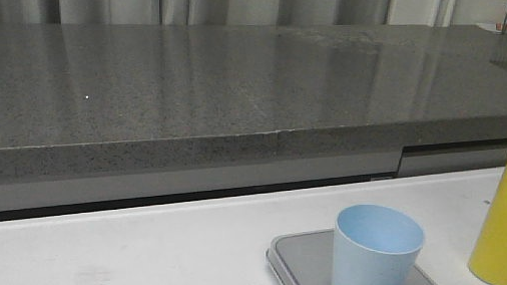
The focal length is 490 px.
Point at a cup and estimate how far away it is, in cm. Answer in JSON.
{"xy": [377, 239], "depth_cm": 46.6}
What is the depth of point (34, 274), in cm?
52.9
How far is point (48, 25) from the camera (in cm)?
106.3
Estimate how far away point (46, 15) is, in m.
1.079
